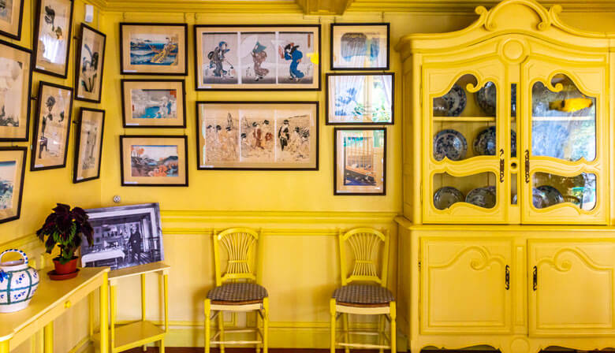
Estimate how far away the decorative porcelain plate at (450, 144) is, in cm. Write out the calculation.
Edges: (432, 144), (467, 144)
Physical span: about 25.1 cm
Span in pixels = 467 - 432 = 35 px
Focal length: about 480 px
Depth = focal length * physical span / span in pixels = 480 * 25.1 / 35 = 344.2 cm
